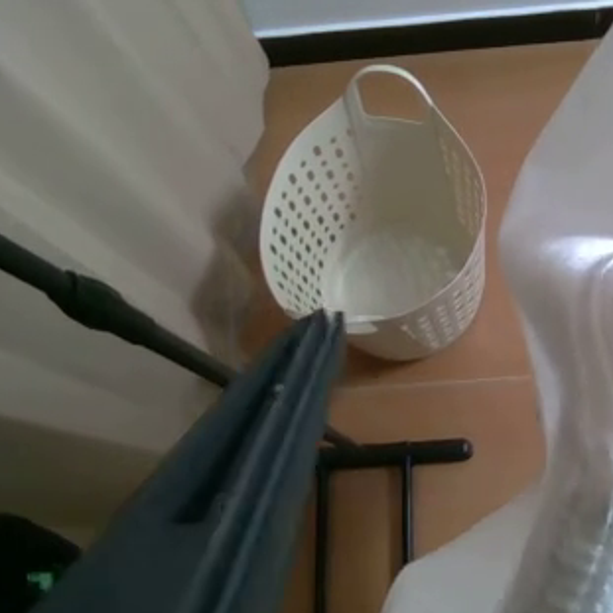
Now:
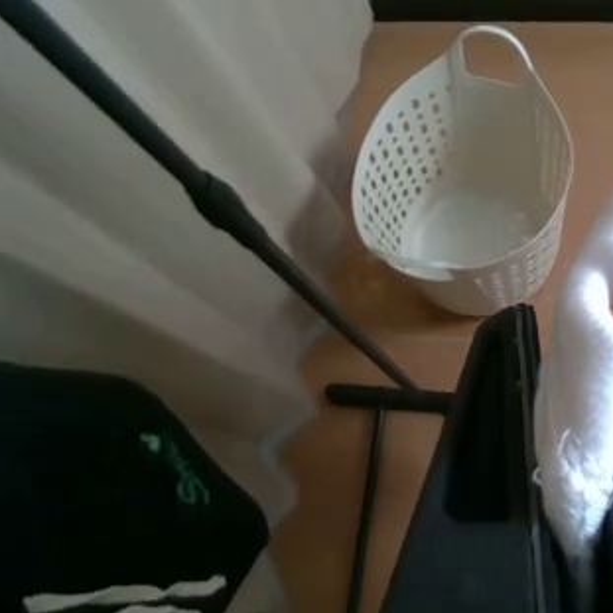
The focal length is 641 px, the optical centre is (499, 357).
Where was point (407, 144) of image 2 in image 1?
[313, 193]
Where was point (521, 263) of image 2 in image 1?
[447, 303]
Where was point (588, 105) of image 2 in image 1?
[495, 131]
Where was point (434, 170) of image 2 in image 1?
[347, 215]
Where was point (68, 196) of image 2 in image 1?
out of view
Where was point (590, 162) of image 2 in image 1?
[505, 189]
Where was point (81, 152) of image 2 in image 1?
out of view
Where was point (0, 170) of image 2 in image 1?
out of view
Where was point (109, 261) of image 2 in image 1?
out of view
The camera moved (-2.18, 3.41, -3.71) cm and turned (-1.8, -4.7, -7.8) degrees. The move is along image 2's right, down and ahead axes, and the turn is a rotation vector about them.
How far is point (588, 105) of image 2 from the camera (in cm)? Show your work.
Same point in image 1: (495, 131)
Lens distortion: small
Corrected for the turn = (495, 131) rotated by (1.8, 4.7, 7.8) degrees = (580, 112)
Shift in x = 580 - 588 = -8 px, too small to triangulate
Depth by eye ≈ 146.5 cm
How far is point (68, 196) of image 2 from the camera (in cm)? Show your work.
Same point in image 1: out of view, so can't triangulate
Depth by eye ≈ 66.5 cm
